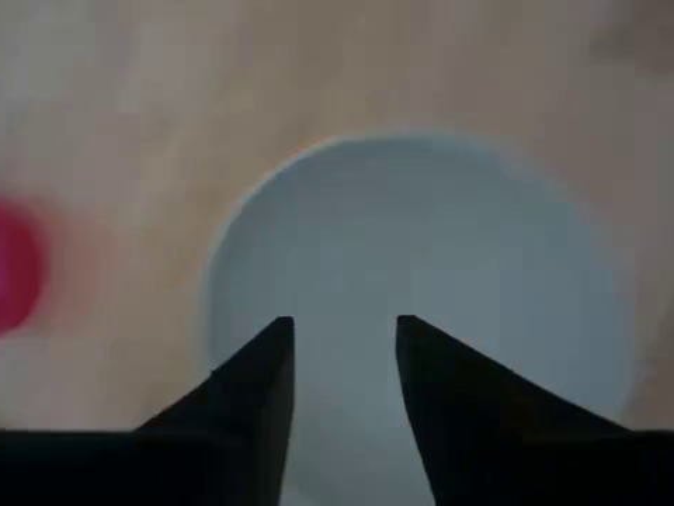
Is the white bowl at (438, 241) less than 600 mm out from the lens? True or false?
True
Is the point at (156, 353) less than 400 mm out from the lens? True or false?
True
Is the point at (197, 332) less than 600 mm out from the lens? True or false?
True
Is the point at (510, 314) less than 150 mm out from the lens? True or false?
False
Is the point at (252, 323) less than 600 mm out from the lens? True or false?
True
Is the point at (179, 246) less than 100 mm out from the lens? True or false?
False
how far away is the point at (500, 160) from the camera in this shot
Roughly is fine.
Approx. 247 mm
What's the 3D distance the white bowl at (438, 241) to the point at (179, 246)? Roughly is fine.
Approx. 150 mm
